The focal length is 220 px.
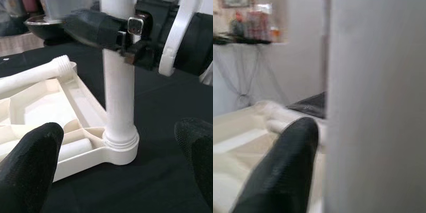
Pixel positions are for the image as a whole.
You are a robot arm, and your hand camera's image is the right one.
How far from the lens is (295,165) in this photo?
67mm

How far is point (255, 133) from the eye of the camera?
461mm

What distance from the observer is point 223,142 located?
0.453 metres

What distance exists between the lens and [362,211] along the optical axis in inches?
2.28

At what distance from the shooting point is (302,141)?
0.077 m

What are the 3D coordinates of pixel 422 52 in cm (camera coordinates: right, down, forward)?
(2.2, -1.2, 4.4)

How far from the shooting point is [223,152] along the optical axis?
0.383m

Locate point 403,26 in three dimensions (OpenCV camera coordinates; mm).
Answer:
(18, -17, 43)

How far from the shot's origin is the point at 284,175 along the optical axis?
6.4 cm

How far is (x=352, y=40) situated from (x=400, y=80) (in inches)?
0.57

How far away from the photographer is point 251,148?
40.4cm
